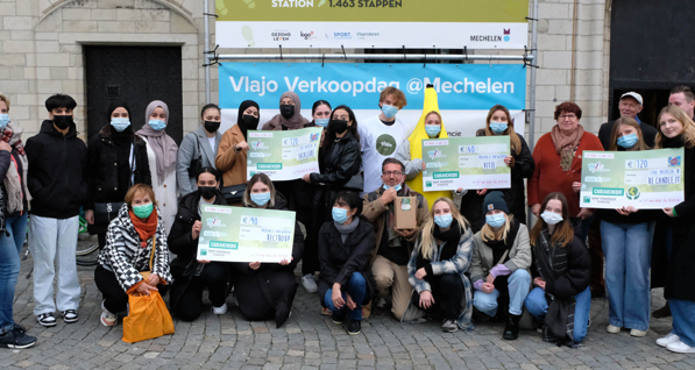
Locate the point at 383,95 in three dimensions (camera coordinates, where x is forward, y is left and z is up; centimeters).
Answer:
(667, -36, 90)

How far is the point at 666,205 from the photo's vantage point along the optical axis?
534 cm

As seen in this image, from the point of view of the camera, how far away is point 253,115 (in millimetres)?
6662

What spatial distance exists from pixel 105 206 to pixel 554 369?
4.04 metres

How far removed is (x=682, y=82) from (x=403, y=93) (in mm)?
5922

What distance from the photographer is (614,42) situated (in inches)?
407

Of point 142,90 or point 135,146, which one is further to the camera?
point 142,90

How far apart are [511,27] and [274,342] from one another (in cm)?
417

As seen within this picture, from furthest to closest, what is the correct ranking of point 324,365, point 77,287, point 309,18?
1. point 309,18
2. point 77,287
3. point 324,365

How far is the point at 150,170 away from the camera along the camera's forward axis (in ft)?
20.4

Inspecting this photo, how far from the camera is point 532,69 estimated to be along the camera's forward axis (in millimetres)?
7265

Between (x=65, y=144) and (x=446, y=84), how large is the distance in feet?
12.9

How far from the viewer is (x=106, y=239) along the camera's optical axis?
18.5 feet

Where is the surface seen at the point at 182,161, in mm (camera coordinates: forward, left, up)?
(6474, 1636, 236)

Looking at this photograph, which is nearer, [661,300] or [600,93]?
[661,300]

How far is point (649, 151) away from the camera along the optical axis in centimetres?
544

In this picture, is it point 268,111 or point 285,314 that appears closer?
point 285,314

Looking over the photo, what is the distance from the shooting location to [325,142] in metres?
6.60

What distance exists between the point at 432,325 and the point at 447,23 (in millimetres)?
3212

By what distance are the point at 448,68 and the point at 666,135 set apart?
8.38 feet

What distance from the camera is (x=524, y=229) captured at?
5.72 metres

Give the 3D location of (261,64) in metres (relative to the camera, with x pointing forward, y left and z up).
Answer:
(7.09, 0.93, 1.30)

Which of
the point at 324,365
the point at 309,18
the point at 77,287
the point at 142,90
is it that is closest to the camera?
the point at 324,365
